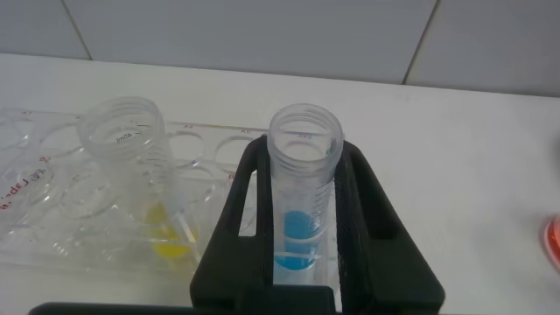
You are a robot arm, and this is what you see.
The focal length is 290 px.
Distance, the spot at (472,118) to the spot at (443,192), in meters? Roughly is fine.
About 0.13 meters.
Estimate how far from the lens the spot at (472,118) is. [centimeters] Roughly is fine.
The camera is 31 centimeters from the spot at (472,118).
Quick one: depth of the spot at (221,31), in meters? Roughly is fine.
The camera is 0.32 meters from the spot at (221,31).
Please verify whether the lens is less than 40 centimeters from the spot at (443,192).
Yes
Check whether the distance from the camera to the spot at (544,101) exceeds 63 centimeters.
No
